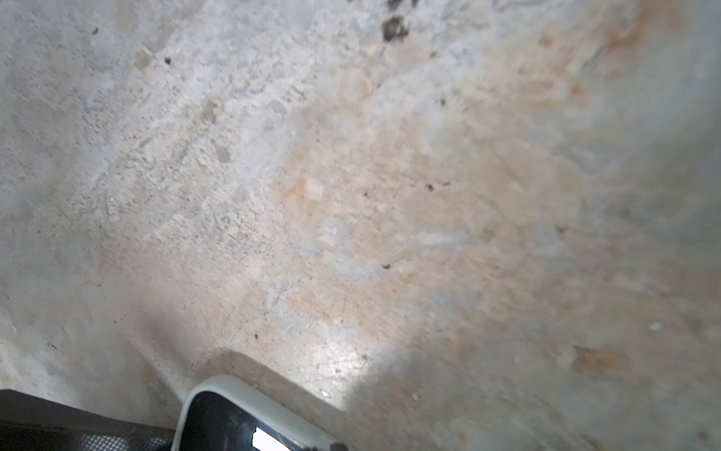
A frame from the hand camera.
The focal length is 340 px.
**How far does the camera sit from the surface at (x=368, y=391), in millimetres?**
The distance between the lens and the surface at (x=368, y=391) is 95 millimetres.

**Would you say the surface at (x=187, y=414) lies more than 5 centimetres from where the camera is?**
yes

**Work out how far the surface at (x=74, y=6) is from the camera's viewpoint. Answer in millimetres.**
Relative to the camera, the surface at (x=74, y=6) sits at a depth of 126 millimetres.

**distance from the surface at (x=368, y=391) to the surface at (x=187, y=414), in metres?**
Taking depth into account, the surface at (x=368, y=391) and the surface at (x=187, y=414) are 0.068 metres apart.

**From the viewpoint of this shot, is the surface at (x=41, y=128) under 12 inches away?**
yes

